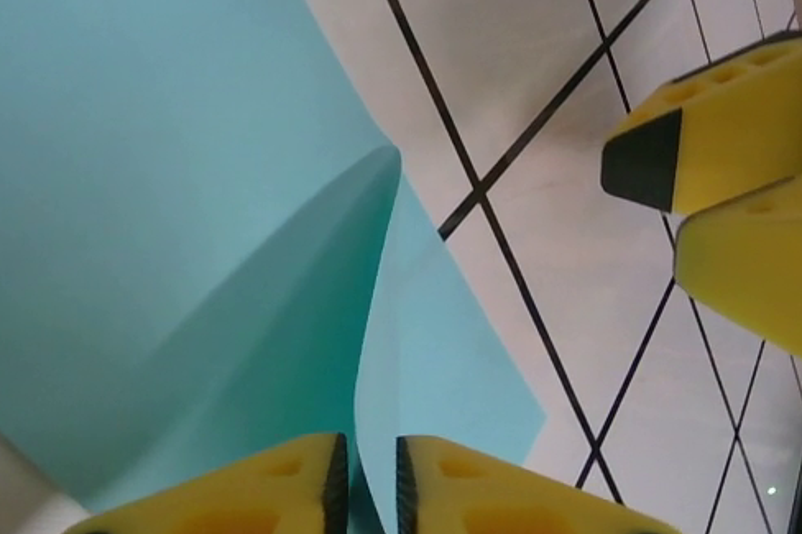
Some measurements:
(1) my fingertips and the thin light turquoise paper sheet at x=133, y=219, less than 11 centimetres apart? Answer yes or no.
Solution: Yes
